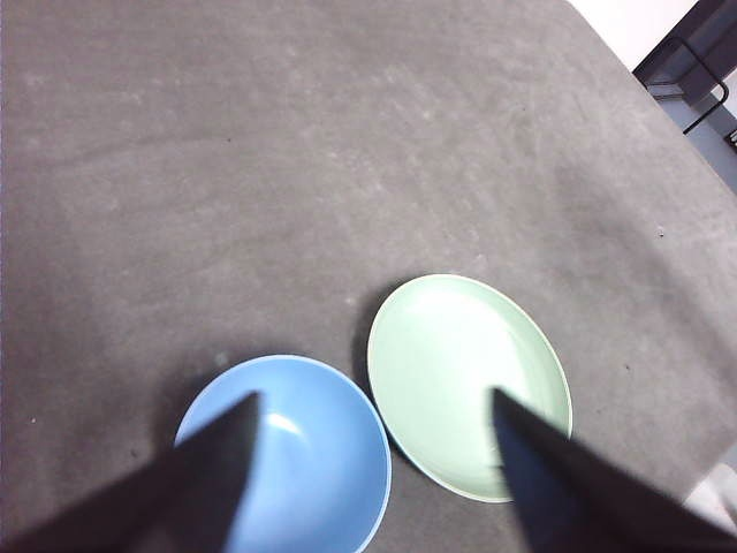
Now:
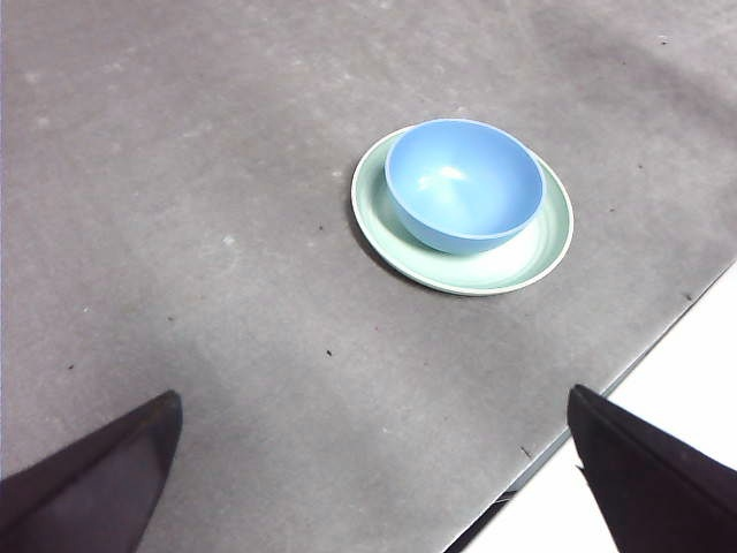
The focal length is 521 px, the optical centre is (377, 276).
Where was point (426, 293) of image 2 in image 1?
[416, 475]
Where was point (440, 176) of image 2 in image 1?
[453, 336]
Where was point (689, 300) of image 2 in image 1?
hidden
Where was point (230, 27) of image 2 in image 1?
[271, 89]
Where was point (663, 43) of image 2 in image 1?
[661, 235]
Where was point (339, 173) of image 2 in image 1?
[352, 301]
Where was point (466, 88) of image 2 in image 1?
[488, 234]
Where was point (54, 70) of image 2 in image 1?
[61, 80]
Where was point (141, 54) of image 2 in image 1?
[166, 92]
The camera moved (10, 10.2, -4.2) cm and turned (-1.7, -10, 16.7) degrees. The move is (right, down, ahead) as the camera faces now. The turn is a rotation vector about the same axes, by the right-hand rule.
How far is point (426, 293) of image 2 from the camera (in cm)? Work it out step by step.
Match in image 1: (416, 475)
Lens distortion: small
With the camera's turn undone = (416, 475) rotated by (1.7, 10, -16.7) degrees = (563, 431)
Shift in y = 431 − 293 = 138 px
Pixels from centre = 431 − 276 = 155 px
Depth = (focal length × move down − pixels from centre × move ahead) / shift = (521 × 10.2 − 155 × (-4.2)) / 138 = (5314.2 − (-651)) / 138 = 5965.2 / 138 = 43.2 cm
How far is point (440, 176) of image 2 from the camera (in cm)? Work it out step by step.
Match in image 1: (453, 336)
Lens distortion: small
With the camera's turn undone = (453, 336) rotated by (1.7, 10, -16.7) degrees = (560, 284)
Shift in x = 560 − 440 = 120 px
Pixels from centre = 560 − 377 = 183 px
Depth = (focal length × move right − pixels from centre × move ahead) / shift = (521 × 10 − 183 × (-4.2)) / 120 = (5210 − (-768.6)) / 120 = 5978.6 / 120 = 49.8 cm
